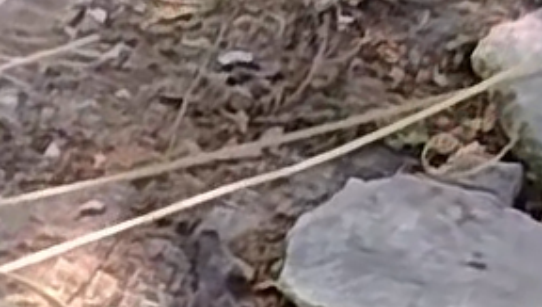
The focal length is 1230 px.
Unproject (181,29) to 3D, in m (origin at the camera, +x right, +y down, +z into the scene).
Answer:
(-0.080, -0.112, 1.129)

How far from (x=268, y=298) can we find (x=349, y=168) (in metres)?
0.156

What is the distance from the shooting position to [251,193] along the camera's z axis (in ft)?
2.974

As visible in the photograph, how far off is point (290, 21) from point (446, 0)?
13.9 cm

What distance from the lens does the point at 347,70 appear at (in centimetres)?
101.6

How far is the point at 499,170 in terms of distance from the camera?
921 millimetres

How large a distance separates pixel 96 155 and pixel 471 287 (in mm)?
322

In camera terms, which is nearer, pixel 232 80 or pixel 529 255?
pixel 529 255

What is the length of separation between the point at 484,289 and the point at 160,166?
25.6cm

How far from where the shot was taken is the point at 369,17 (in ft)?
3.457

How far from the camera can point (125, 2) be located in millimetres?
1217

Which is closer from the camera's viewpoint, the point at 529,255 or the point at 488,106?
the point at 529,255

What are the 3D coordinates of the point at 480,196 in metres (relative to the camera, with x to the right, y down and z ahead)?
(0.155, 0.032, 0.901)

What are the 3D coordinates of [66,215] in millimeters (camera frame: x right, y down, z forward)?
(-144, 44, 893)

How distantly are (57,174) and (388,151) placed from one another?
0.251m

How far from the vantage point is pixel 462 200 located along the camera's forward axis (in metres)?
0.891

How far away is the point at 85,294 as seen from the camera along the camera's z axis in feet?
2.743

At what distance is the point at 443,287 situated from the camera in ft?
2.614

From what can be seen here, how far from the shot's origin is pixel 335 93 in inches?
39.46

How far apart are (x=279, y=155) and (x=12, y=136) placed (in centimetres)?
22.1
